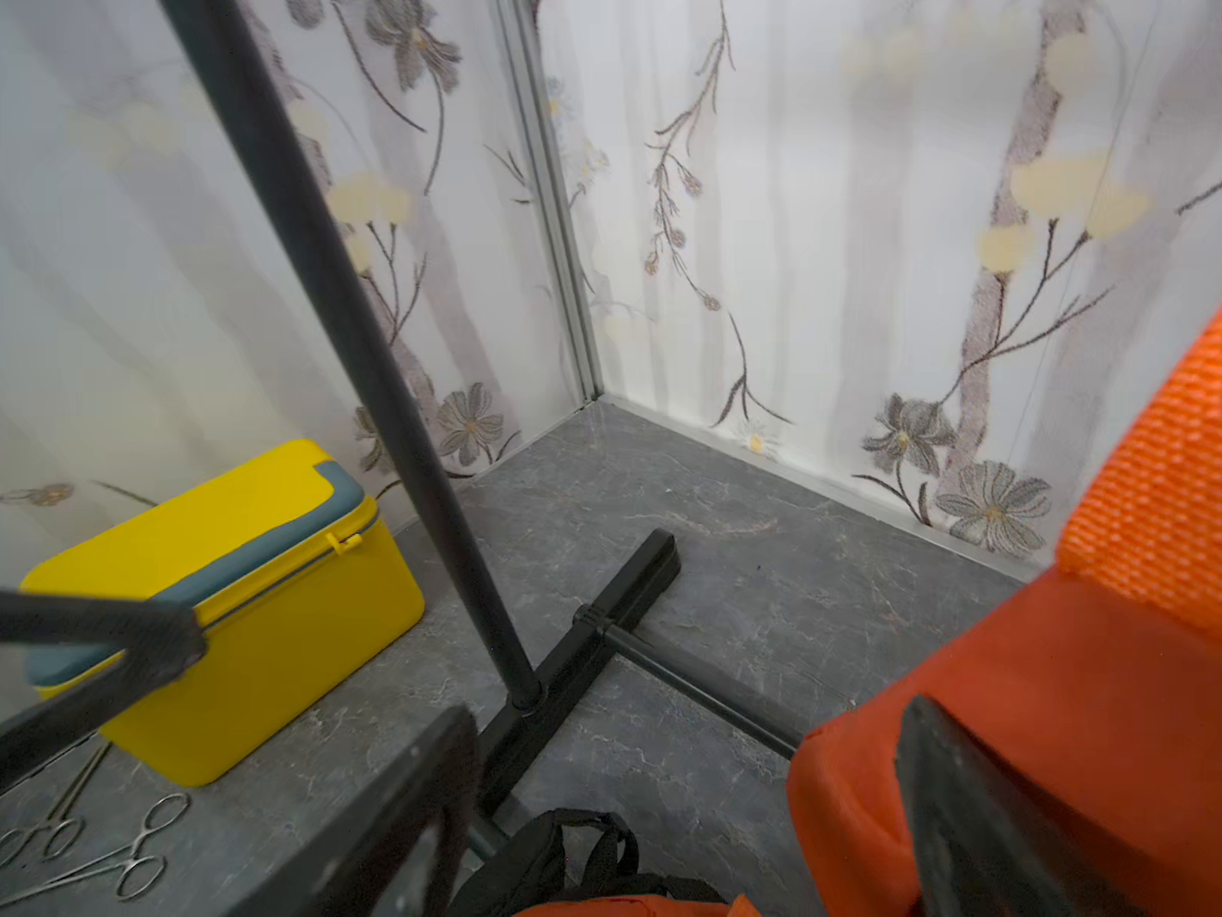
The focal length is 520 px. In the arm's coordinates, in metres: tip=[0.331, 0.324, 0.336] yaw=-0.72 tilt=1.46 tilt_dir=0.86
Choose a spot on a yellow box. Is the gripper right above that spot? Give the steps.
Yellow box: pixel (273, 549)
Spot straight below the gripper: below the image
Error right in the image: about -0.336 m
Error up in the image: about 0.242 m
Image right, in the arm's axes = (cos(yaw), sin(yaw)) = (cos(-0.72), sin(-0.72)) = (0.752, -0.659)
Image up, in the arm's axes = (-sin(yaw), cos(yaw)) = (0.659, 0.752)
Move = error right * image right + error up * image up = -0.336 * (0.752, -0.659) + 0.242 * (0.659, 0.752) = (-0.093, 0.403) m
Target = tip + move = (0.331, 0.324) + (-0.093, 0.403) = (0.238, 0.727) m
Length of the move = sqrt((-0.093)^2 + 0.403^2) = 0.414 m
Lined up (within 0.02 m)? 0.414 >= 0.02, so no
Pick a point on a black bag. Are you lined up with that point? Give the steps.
Black bag: pixel (518, 880)
Spot straight below the gripper: below the image
Error right in the image: about -0.121 m
Error up in the image: about 0.070 m
Image right, in the arm's axes = (cos(yaw), sin(yaw)) = (cos(-0.72), sin(-0.72)) = (0.752, -0.659)
Image up, in the arm's axes = (-sin(yaw), cos(yaw)) = (0.659, 0.752)
Move = error right * image right + error up * image up = -0.121 * (0.752, -0.659) + 0.070 * (0.659, 0.752) = (-0.045, 0.132) m
Target = tip + move = (0.331, 0.324) + (-0.045, 0.132) = (0.286, 0.456) m
Length of the move = sqrt((-0.045)^2 + 0.132^2) = 0.139 m
Lined up (within 0.02 m)? 0.139 >= 0.02, so no
